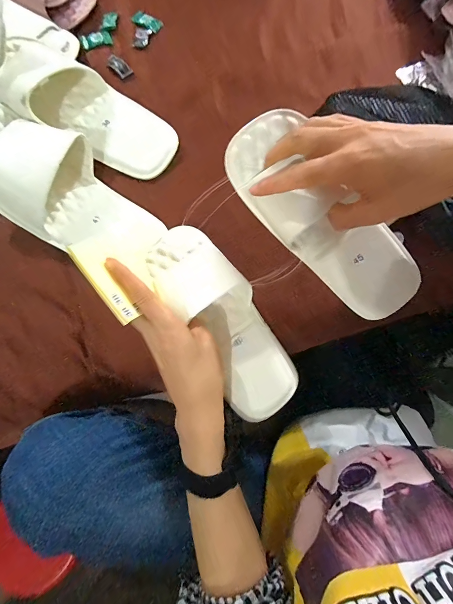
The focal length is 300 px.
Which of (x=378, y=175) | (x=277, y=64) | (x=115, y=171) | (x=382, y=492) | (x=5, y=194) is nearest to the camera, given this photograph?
(x=378, y=175)

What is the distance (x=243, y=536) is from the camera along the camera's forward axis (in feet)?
0.924

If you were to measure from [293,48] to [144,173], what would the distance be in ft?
1.031

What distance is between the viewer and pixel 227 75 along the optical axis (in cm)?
44.6

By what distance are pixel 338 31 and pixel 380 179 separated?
0.409 metres

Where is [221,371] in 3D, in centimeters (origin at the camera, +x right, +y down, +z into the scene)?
(-0.5, 6.6, 28.6)

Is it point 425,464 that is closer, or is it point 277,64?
point 425,464

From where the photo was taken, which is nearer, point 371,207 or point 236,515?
point 371,207

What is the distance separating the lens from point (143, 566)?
62.3 centimetres

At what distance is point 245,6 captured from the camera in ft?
1.589

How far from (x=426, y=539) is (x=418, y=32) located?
2.102 ft

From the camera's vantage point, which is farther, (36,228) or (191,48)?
(191,48)

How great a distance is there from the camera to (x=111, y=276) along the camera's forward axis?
275 mm

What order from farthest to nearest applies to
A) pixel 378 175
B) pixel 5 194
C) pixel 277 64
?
pixel 277 64 → pixel 5 194 → pixel 378 175

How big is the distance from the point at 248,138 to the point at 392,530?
35.6cm

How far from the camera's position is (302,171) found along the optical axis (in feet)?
0.789

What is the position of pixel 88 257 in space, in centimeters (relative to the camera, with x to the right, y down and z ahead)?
(-12.2, -3.9, 26.7)

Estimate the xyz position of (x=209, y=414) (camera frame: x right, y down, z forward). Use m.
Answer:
(-0.015, 0.102, 0.274)

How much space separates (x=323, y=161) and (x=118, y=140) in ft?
0.937

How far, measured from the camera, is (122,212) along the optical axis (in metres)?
0.372

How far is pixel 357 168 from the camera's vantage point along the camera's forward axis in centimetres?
22.4

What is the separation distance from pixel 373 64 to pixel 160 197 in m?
0.373

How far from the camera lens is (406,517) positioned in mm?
240
